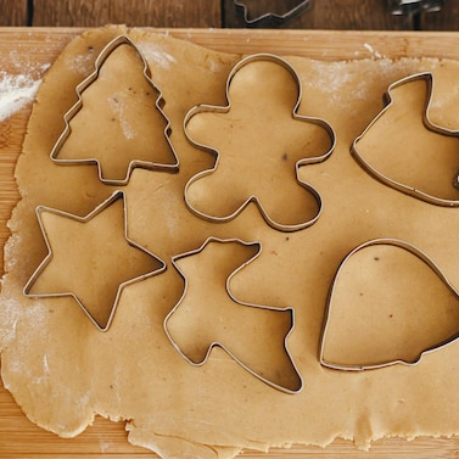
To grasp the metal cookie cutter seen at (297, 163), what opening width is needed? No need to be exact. Best guess: 3 inches.
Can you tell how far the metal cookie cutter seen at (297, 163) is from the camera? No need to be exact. I'd estimate 23 inches.
